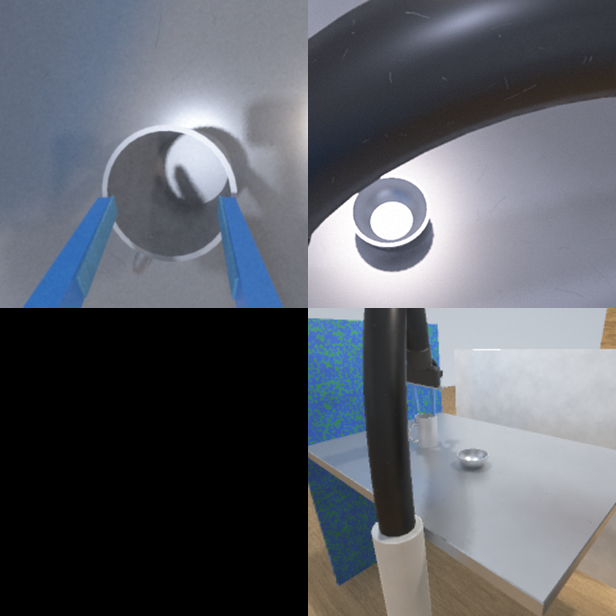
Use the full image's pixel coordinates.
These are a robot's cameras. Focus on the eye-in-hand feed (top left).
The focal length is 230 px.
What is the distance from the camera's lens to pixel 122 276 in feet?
0.817

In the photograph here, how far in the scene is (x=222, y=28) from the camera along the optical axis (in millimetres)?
200

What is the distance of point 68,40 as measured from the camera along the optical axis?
247mm

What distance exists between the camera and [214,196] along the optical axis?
20.9cm

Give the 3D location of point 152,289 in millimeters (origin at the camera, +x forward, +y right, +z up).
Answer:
(240, -1, -141)

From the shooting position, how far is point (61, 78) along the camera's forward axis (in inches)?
9.98

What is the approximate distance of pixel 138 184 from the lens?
7.01 inches

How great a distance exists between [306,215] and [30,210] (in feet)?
0.946

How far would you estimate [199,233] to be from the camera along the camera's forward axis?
0.464 feet

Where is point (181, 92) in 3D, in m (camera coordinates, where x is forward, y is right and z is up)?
(0.215, 0.028, 0.058)

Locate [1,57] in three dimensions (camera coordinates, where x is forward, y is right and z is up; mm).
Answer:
(274, -165, 106)

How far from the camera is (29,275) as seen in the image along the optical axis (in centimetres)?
28.6

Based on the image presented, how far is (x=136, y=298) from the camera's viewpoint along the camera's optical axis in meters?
0.246
